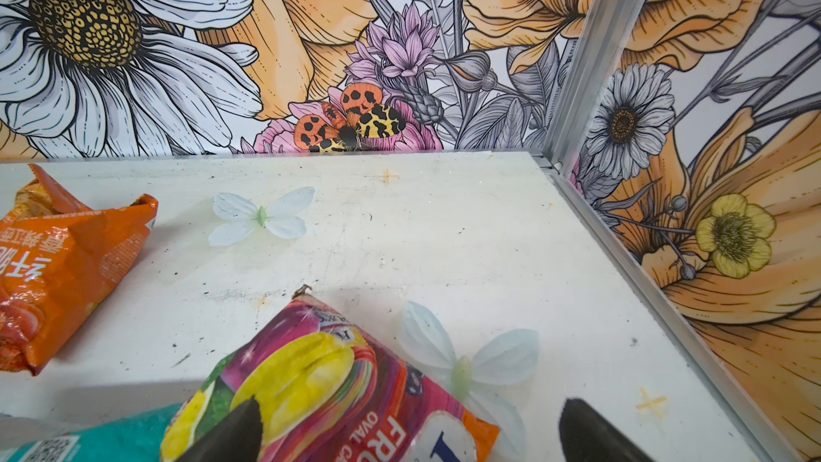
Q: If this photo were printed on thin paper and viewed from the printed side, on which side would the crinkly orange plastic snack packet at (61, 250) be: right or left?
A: Left.
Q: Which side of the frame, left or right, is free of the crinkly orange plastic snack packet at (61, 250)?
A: Right.
